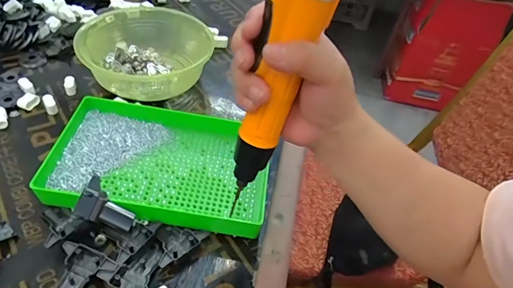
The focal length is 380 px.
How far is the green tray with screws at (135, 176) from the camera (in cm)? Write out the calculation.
Edge pixels: (31, 178), (265, 215)
Actual size ~ 28.0 cm
Size in the image = sqrt((265 - 31)**2 + (215 - 178)**2) = 237 px
Depth = focal length * actual size / size in the image = 380 * 28.0 / 237 = 44.9 cm
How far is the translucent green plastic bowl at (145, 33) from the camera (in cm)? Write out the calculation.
Edge pixels: (73, 45), (216, 45)
Actual size ~ 22.4 cm
Size in the image = 216 - 73 = 143 px
Depth = focal length * actual size / size in the image = 380 * 22.4 / 143 = 59.5 cm
